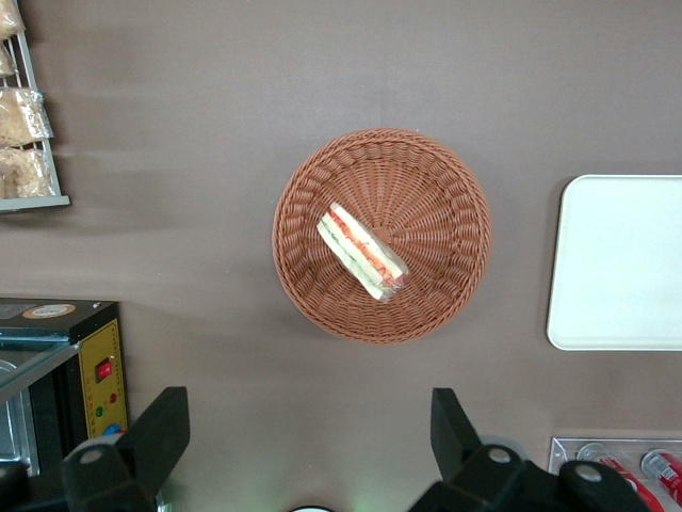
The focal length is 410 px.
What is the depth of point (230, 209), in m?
0.603
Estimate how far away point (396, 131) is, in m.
0.521
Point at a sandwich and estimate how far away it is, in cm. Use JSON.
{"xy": [362, 254], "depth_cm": 51.6}
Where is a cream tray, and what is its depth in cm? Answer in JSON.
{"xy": [617, 261], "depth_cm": 61.2}
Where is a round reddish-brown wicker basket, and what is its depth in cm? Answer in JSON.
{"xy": [437, 202], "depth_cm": 58.3}
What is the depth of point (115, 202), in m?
0.603
